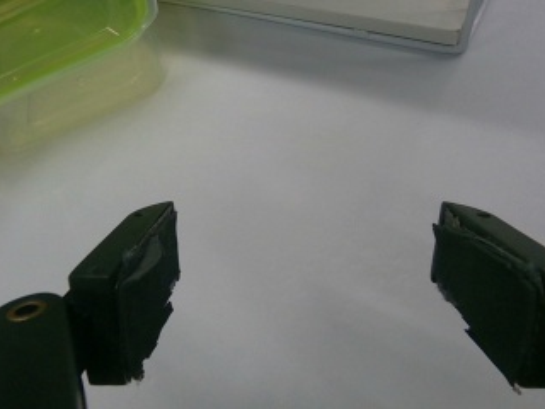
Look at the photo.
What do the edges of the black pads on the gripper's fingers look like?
Ragged and torn
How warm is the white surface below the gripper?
I can't tell its temperature from a photo.
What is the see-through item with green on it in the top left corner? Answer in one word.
Container
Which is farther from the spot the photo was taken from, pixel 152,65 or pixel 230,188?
Pixel 152,65.
